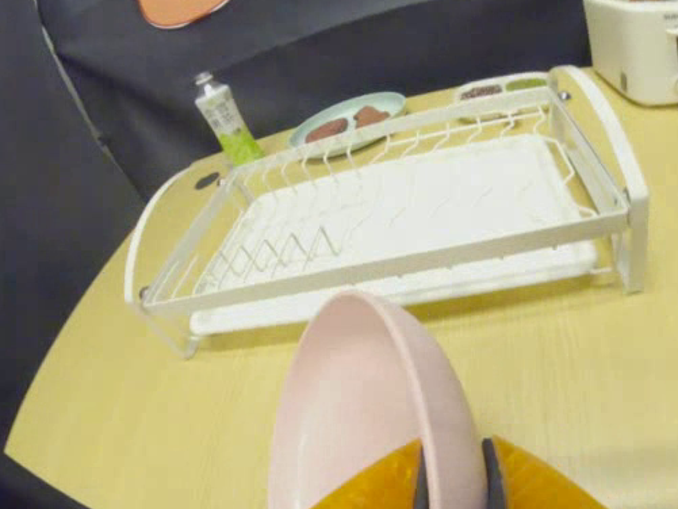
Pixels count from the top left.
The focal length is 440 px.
**Distance of pixel <256, 190> from the lens?**
The camera is 0.613 meters from pixel <256, 190>.

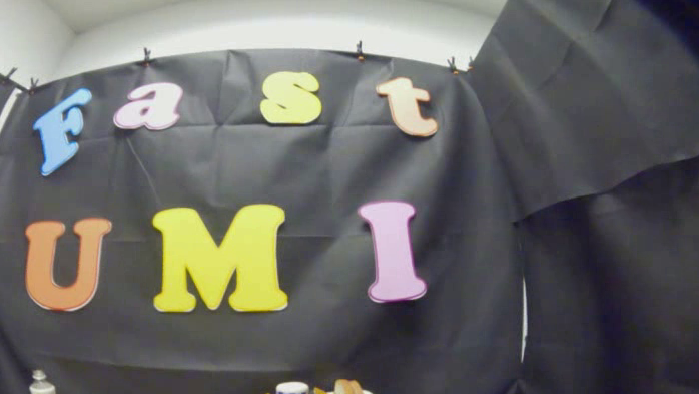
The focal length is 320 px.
**Distance of pixel <516, 84> from the lens?**
The camera is 0.867 meters from pixel <516, 84>.

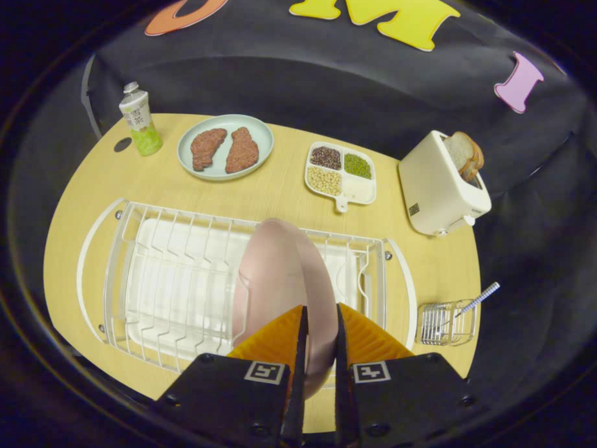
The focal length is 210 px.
**Distance of pixel <339, 103> from the lens?**
The camera is 0.445 meters from pixel <339, 103>.

